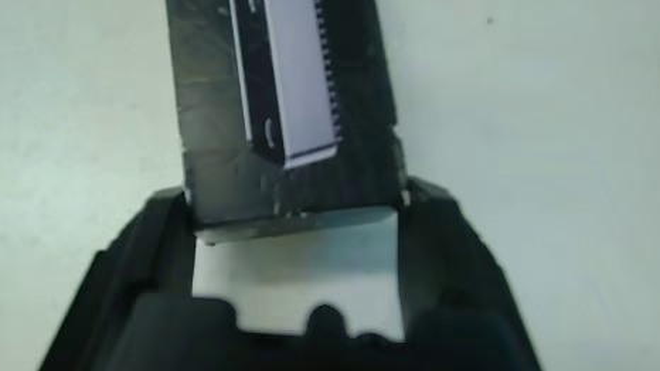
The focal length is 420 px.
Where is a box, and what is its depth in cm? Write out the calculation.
Pixel: (291, 143)
Endpoints: (174, 64), (381, 44)
Size in pixels = √((381 − 174)² + (64 − 44)²) = 208 px
True size ≈ 5.5 cm
Distance = focal length × true size ÷ size in pixels = 420 × 5.5 ÷ 208 = 11.1 cm
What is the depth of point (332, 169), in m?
0.105
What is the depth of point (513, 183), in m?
0.160
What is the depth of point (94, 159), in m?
0.149
